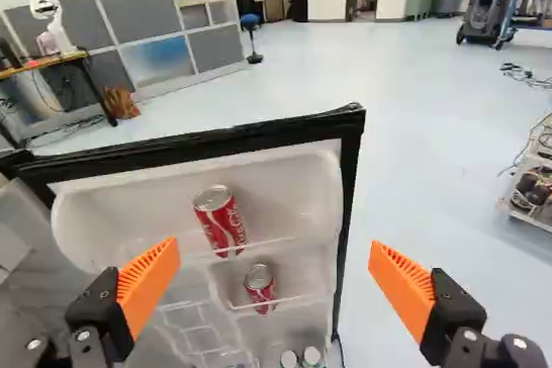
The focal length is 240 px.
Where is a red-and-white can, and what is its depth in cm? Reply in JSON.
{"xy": [216, 208], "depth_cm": 31.0}
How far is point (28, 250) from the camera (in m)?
0.407
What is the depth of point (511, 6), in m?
2.947
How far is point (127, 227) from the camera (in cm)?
38.5
